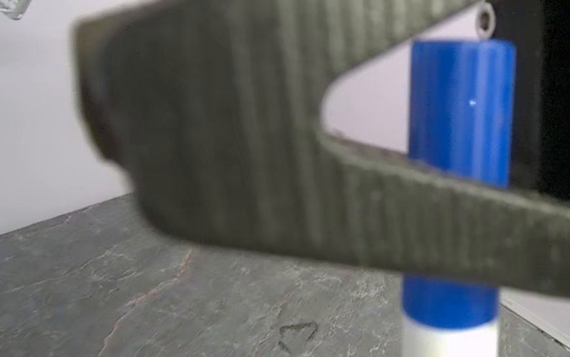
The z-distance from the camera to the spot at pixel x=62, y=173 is 23.1 in.
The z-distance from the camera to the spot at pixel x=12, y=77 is 20.2 in.
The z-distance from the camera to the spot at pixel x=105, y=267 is 21.5 in.
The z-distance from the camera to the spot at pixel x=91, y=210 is 24.4 in.
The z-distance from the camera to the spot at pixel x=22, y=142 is 21.4 in.
